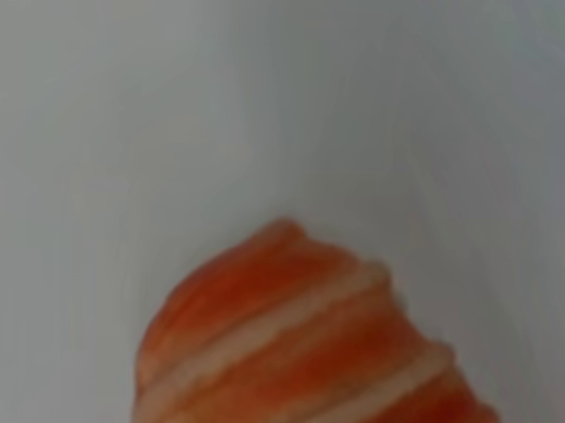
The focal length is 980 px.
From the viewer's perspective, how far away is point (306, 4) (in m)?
0.245

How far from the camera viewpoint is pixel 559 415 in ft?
0.718

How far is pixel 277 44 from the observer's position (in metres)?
0.241

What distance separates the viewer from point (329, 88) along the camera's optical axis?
23.9 centimetres

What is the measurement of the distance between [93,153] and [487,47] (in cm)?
9.9

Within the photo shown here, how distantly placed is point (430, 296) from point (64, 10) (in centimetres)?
11.1

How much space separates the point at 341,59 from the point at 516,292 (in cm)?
6.9

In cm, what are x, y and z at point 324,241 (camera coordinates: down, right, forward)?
(0.7, 1.0, 22.4)

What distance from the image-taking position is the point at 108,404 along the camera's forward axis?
20.9 cm

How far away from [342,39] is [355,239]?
51 millimetres

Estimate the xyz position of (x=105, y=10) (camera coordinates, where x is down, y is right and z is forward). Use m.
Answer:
(-0.049, -0.043, 0.239)

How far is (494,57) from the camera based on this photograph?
246 mm

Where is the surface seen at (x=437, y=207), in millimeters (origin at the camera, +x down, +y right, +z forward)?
(-1, 36, 232)

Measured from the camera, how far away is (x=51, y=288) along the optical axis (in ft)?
0.708

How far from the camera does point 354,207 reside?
22.9cm

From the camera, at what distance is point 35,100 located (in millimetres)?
229

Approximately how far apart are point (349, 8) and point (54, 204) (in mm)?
87

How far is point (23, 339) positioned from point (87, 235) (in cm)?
2.7
